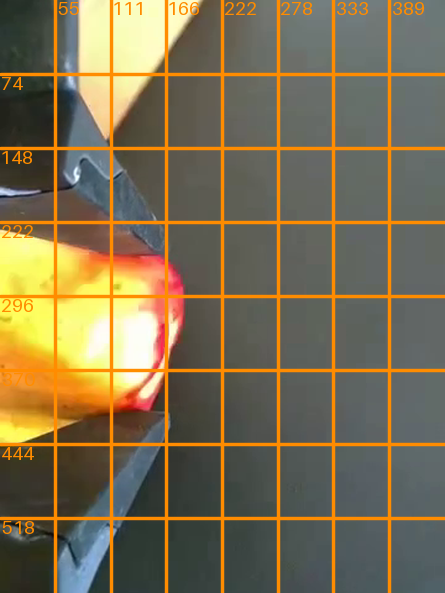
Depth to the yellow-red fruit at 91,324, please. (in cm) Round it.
9

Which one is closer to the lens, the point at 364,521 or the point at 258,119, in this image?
point at 364,521

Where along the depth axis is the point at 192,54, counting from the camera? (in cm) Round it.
22

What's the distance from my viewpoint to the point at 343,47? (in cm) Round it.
22

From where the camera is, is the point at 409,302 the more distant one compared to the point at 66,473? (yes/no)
yes

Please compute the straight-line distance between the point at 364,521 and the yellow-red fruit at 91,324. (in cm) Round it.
14

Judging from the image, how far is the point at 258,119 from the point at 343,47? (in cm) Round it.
7

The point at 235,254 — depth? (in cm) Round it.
19

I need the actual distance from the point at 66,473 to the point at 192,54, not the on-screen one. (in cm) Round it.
22

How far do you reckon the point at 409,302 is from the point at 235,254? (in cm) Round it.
8

